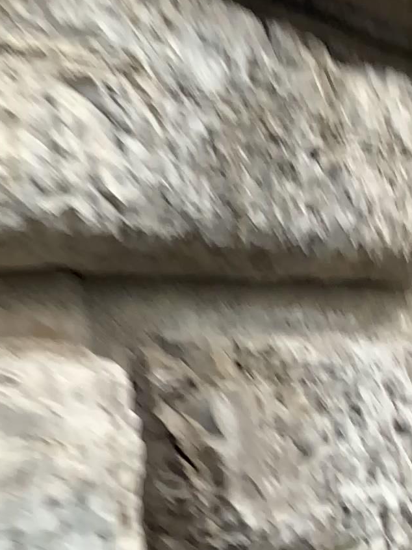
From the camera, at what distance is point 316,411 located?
1318 mm

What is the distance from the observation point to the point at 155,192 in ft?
3.46

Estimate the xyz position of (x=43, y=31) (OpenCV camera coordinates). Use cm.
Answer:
(-15, -22, 92)

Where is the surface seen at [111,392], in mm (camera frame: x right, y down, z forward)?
(-89, 109, 994)

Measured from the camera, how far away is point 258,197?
1229 mm

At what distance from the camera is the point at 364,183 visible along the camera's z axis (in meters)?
1.45

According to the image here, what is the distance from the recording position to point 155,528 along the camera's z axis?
109 centimetres

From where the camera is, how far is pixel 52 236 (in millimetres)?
948

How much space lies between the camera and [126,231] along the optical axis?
1024 mm

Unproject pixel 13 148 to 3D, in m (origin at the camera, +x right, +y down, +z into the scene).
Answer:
(-0.16, -0.11, 0.88)

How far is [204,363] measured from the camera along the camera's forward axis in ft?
3.94

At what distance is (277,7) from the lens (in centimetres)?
143
